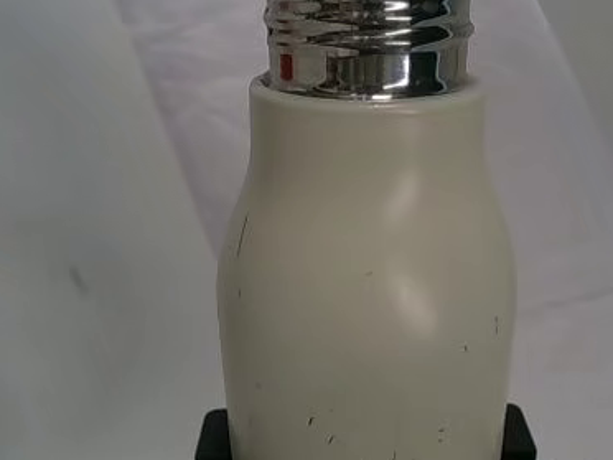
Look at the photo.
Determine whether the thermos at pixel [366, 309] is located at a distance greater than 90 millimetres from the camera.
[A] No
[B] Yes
B
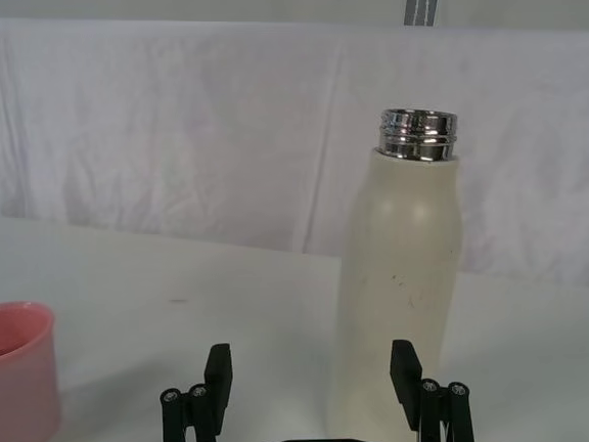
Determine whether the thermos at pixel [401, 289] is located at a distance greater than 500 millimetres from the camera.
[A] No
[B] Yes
A
